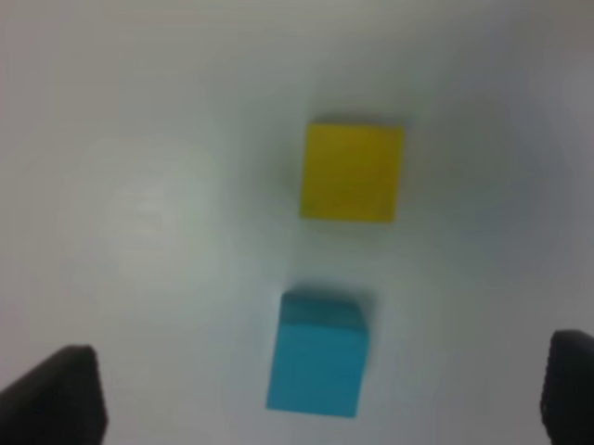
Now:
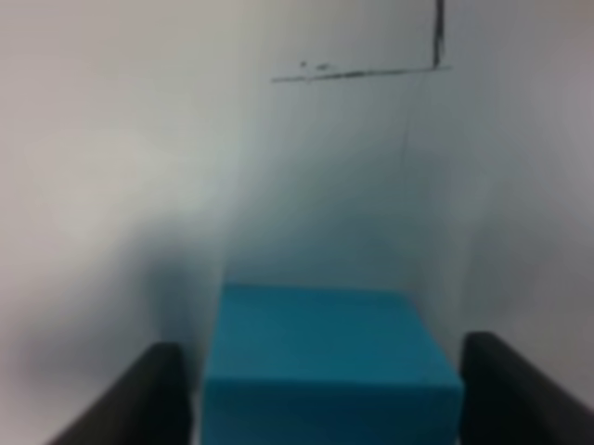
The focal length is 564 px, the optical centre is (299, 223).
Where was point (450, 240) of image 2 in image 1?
[363, 293]
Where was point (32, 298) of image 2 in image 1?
[183, 309]
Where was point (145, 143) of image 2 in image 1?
[235, 247]
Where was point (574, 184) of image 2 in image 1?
[417, 272]
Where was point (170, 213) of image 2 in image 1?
[243, 276]
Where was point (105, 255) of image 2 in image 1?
[215, 293]
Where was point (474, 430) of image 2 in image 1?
on the gripper
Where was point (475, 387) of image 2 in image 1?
on the gripper
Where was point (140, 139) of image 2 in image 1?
[233, 246]
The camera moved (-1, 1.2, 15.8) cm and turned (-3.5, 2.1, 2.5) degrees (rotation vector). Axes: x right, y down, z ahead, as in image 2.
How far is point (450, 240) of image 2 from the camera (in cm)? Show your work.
Match in image 1: (363, 293)
Lens distortion: small
With the camera's turn undone = (363, 293) rotated by (3.5, -2.1, -2.5) degrees = (344, 256)
Disparity in x = 344 - 450 = -106 px
Pixels from centre = 344 - 299 = 45 px
Depth = (focal length × move right - pixels from centre × move ahead) / disparity = (564 × (-1) - 45 × 15.8) / (-106) = (-564 - 711) / (-106) = -1275 / (-106) = 12.0 cm
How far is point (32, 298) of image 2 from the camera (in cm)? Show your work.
Match in image 1: (183, 309)
Lens distortion: small
With the camera's turn undone = (183, 309) rotated by (3.5, -2.1, -2.5) degrees = (165, 280)
Disparity in x = 165 - 32 = 133 px
Pixels from centre = 165 - 299 = -134 px
Depth = (focal length × move right - pixels from centre × move ahead) / disparity = (564 × (-1) - (-134) × 15.8) / 133 = (-564 - (-2117.2)) / 133 = 1553.2 / 133 = 11.7 cm
